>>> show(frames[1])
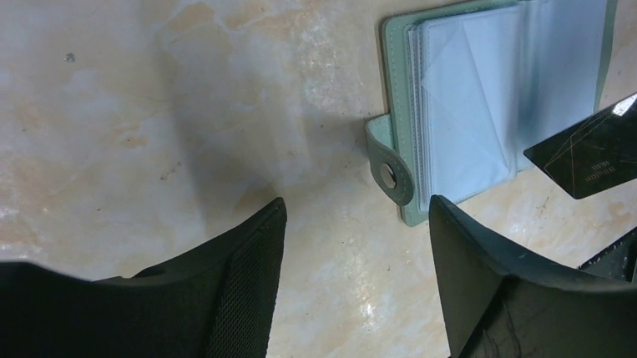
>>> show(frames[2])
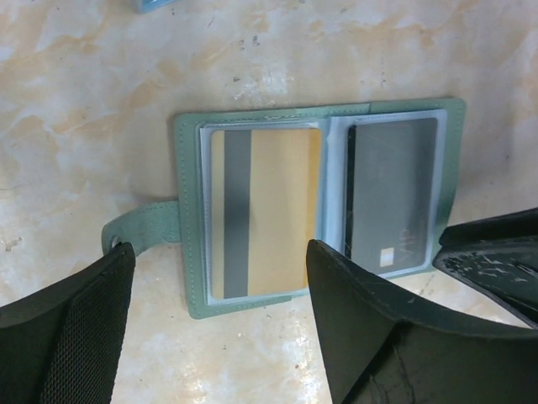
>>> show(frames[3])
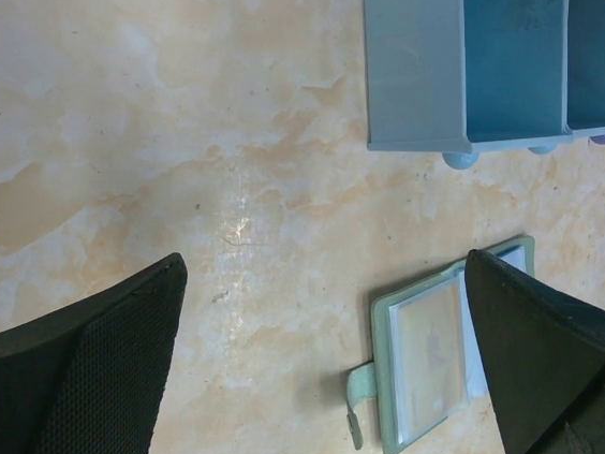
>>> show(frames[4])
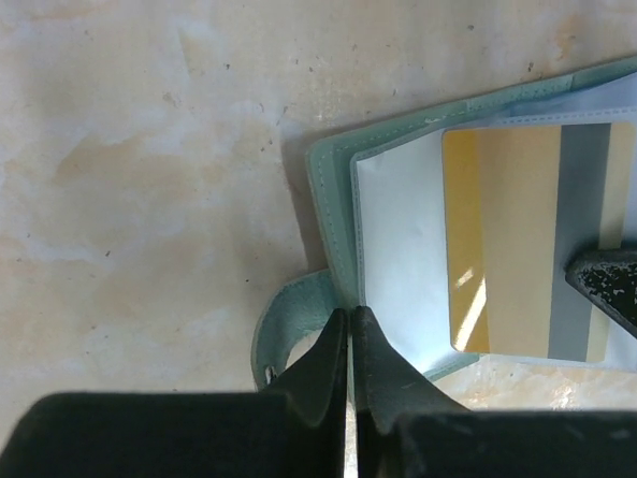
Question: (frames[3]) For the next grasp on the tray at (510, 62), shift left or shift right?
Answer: Right.

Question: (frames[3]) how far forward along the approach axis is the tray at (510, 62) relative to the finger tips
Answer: 13.6 centimeters.

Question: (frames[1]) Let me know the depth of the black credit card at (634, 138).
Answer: 17.2 centimeters.

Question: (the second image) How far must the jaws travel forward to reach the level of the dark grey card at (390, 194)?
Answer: 5.2 centimeters.

